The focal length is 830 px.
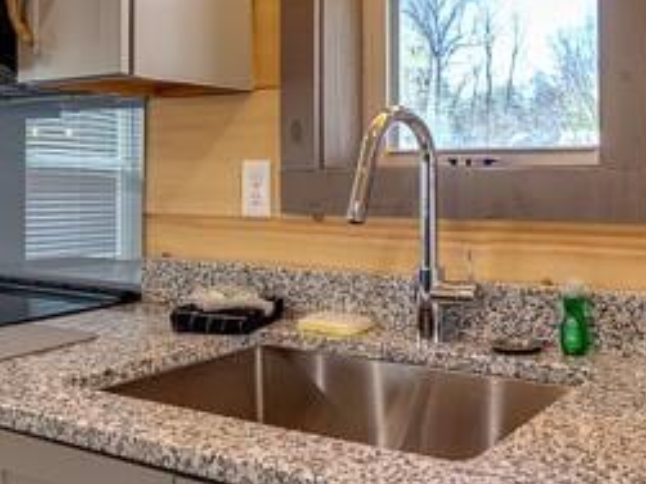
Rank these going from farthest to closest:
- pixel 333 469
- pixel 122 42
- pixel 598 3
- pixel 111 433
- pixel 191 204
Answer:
1. pixel 191 204
2. pixel 122 42
3. pixel 598 3
4. pixel 111 433
5. pixel 333 469

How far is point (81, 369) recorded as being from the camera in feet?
4.56

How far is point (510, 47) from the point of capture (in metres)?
1.58

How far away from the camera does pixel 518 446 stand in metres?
0.95

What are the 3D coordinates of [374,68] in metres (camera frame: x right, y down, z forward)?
(0.11, -0.38, 1.76)

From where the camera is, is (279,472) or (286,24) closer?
(279,472)

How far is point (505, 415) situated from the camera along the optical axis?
4.31 feet

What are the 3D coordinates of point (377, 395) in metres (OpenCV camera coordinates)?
(0.10, 0.26, 1.47)

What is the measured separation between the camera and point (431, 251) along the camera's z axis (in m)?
1.43

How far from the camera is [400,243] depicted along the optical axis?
163 centimetres

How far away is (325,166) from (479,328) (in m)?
0.47

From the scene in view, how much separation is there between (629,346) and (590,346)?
0.06m

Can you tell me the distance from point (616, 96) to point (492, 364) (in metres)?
0.48

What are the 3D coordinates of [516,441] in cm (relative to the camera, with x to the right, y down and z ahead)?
(23, 23, 97)

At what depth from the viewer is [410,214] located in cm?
159

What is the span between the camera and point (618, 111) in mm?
1298

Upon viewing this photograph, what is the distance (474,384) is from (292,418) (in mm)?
373

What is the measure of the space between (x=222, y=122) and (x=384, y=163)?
0.41 metres

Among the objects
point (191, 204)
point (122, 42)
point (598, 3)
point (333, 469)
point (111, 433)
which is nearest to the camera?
point (333, 469)

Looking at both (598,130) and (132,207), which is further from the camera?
(132,207)

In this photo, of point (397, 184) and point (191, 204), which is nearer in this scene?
point (397, 184)

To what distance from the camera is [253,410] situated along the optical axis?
157cm

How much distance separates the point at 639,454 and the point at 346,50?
3.61 ft
